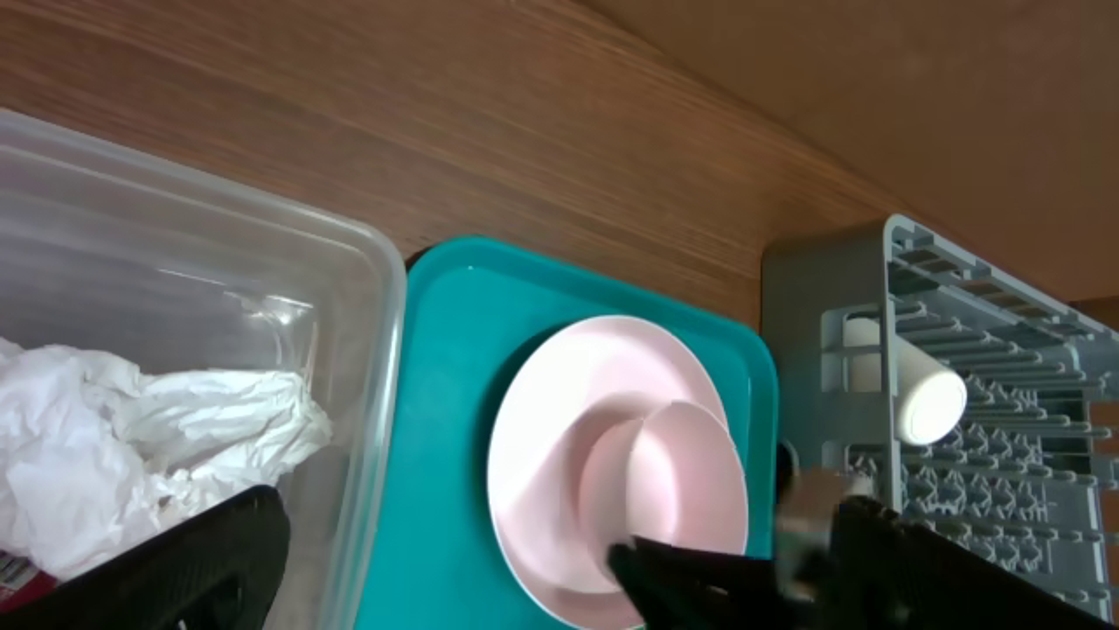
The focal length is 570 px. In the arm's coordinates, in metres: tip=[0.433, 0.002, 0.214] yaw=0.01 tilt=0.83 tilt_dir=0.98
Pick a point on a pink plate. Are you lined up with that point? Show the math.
Pink plate: at (612, 368)
Going straight down, the gripper lands at: (372, 472)
Offset right in the picture: about 0.176 m
Offset up in the picture: about 0.056 m
Picture right, in the arm's axes = (cos(yaw), sin(yaw)) = (cos(0.01), sin(0.01)) = (1.000, 0.010)
Picture up, in the arm's axes = (-sin(yaw), cos(yaw)) = (-0.010, 1.000)
Move = offset right * picture right + offset up * picture up = 0.176 * (1.000, 0.010) + 0.056 * (-0.010, 1.000) = (0.175, 0.058) m
Goal = tip + move = (0.433, 0.002) + (0.175, 0.058) = (0.608, 0.060) m
Distance to move = sqrt(0.175^2 + 0.058^2) = 0.184 m
Lined up (within 0.02 m)? 0.184 >= 0.02, so no
